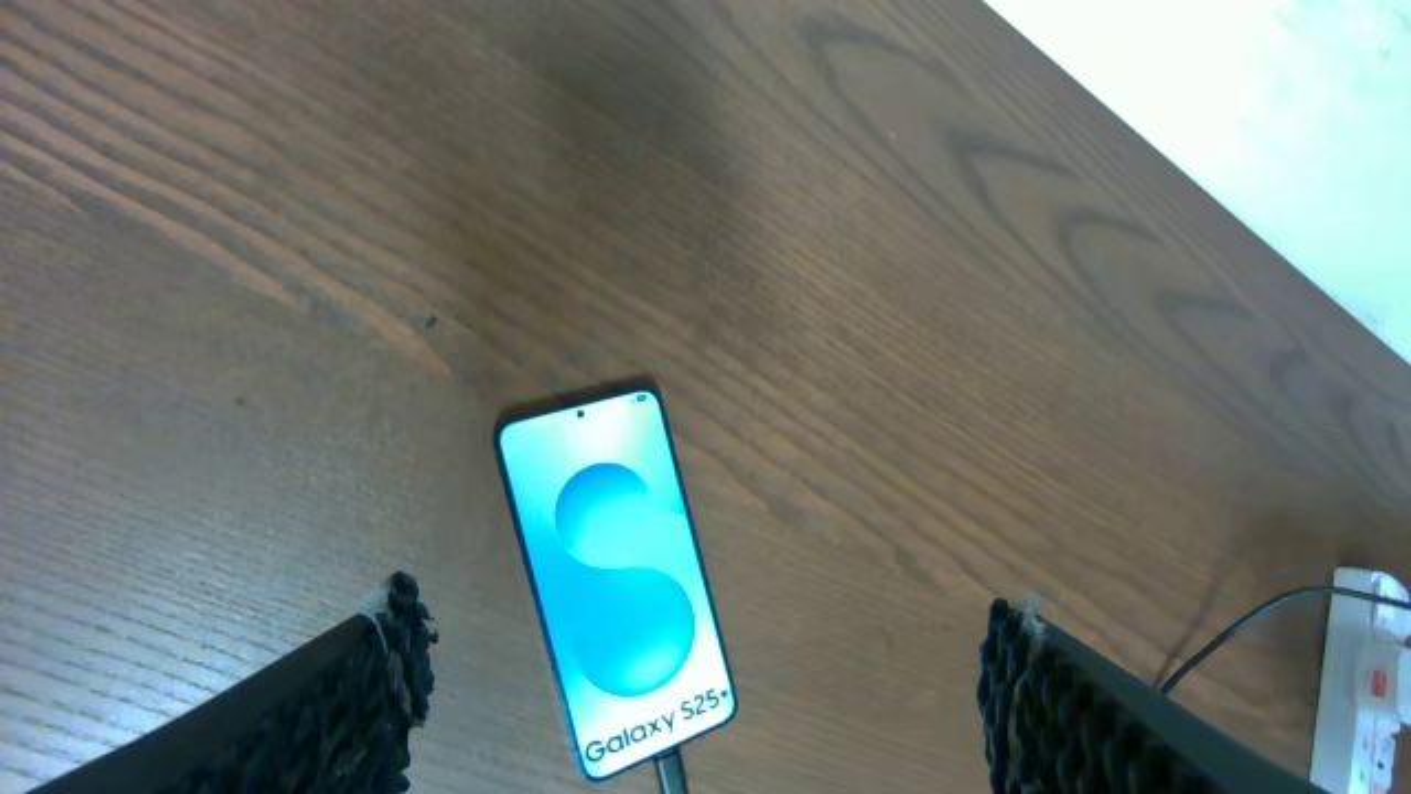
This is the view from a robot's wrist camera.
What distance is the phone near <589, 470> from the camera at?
30.5 cm
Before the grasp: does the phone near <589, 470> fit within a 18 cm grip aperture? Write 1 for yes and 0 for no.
1
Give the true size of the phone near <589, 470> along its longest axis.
15.6 cm
